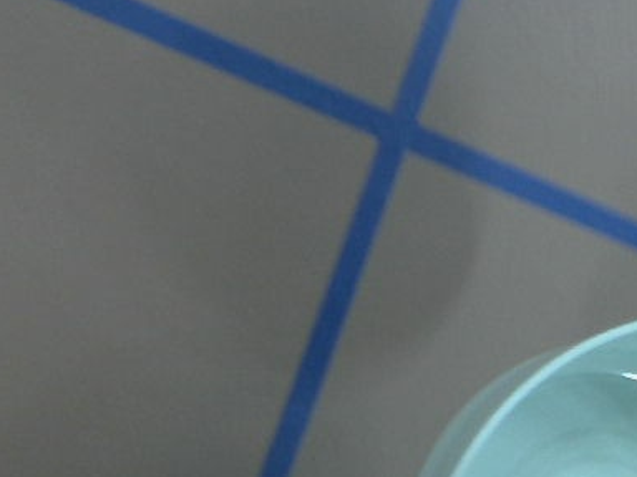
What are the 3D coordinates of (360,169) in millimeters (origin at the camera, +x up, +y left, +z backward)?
(24, -15, -263)

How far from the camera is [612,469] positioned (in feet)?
0.759

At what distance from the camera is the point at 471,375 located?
0.915ft

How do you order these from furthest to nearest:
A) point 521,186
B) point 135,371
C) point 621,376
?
point 521,186
point 135,371
point 621,376

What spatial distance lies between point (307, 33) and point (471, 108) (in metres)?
0.064

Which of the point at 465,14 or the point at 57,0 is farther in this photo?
the point at 465,14

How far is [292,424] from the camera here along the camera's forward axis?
267mm

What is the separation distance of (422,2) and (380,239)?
3.29 inches

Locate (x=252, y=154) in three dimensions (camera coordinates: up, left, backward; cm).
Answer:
(2.8, 2.2, -25.5)

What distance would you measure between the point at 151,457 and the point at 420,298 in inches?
4.09

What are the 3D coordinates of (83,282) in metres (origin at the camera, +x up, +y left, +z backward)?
(-0.014, 0.074, -0.248)

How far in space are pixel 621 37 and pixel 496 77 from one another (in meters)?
0.053

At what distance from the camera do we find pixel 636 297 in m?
0.290

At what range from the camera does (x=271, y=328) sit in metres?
0.262

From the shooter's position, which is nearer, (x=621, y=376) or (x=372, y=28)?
(x=621, y=376)

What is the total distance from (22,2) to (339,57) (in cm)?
10.0

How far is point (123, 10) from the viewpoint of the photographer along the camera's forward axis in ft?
0.797

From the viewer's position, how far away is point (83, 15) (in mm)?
241

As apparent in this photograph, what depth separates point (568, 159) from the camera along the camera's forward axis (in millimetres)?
279

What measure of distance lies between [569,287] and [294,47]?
0.134 metres

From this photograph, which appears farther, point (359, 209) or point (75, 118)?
point (359, 209)

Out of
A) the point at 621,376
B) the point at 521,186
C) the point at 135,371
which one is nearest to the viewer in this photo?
the point at 621,376

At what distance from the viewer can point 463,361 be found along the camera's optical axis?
0.911 ft
